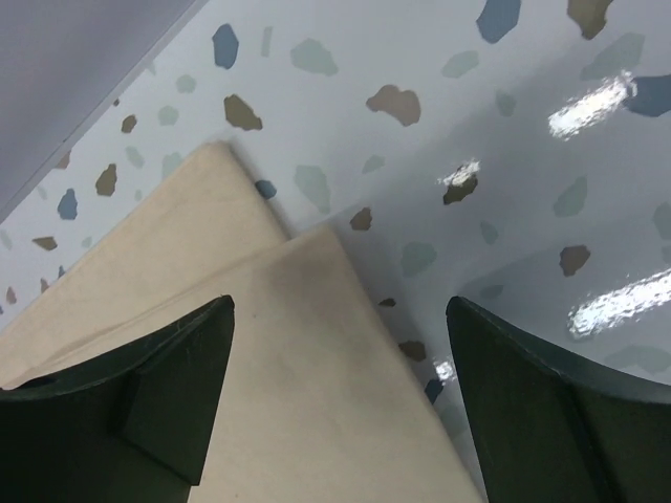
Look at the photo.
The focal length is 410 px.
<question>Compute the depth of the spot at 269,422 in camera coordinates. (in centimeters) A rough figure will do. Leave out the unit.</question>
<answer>20</answer>
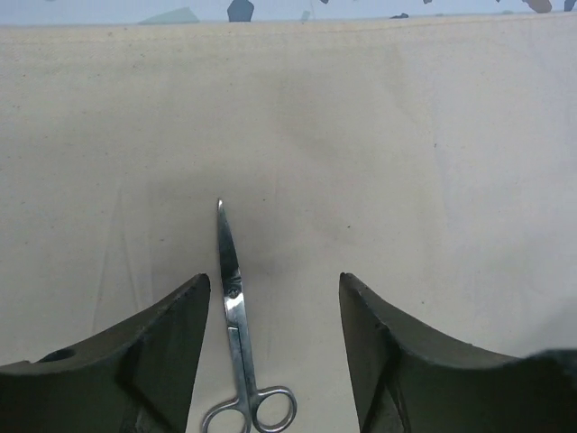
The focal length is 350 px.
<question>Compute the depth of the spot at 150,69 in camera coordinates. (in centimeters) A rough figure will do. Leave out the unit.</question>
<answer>15</answer>
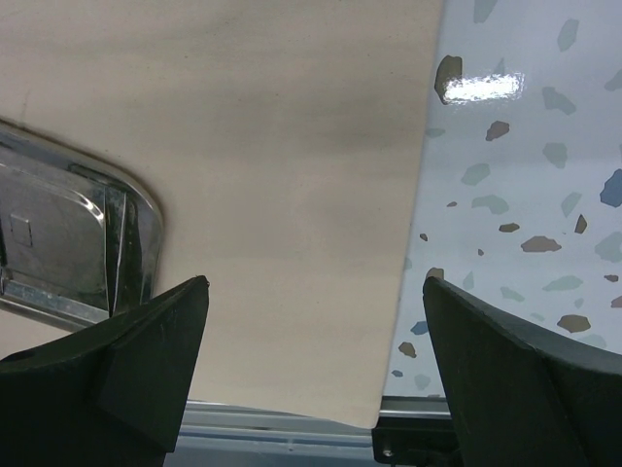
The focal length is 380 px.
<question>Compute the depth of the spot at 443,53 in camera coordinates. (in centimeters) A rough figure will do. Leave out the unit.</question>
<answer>16</answer>
